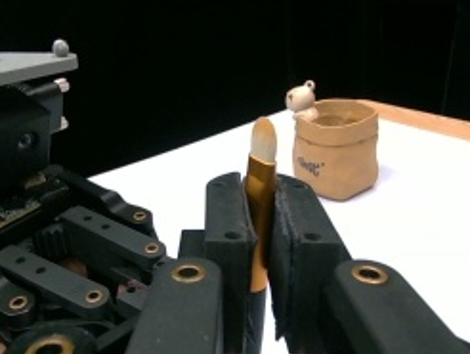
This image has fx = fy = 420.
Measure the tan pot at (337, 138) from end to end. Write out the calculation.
Real size ≈ 10.1 cm
Edges: (335, 100), (335, 198)
Apparent size = 198 − 100 = 98 px
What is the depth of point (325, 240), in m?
0.077
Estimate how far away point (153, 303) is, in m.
0.063
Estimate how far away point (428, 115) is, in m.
0.591
